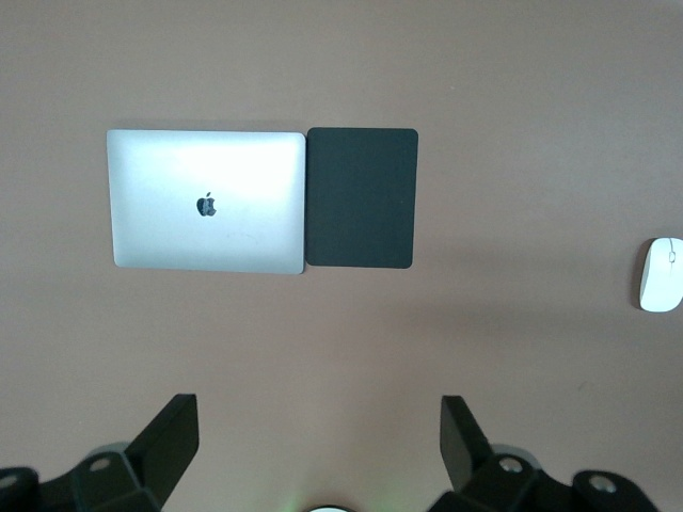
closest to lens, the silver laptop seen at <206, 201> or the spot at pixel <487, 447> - The spot at pixel <487, 447>
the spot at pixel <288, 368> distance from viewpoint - 67.8 centimeters
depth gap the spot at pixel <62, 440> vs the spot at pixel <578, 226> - 10.3 centimeters
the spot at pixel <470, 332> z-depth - 65.3 centimeters
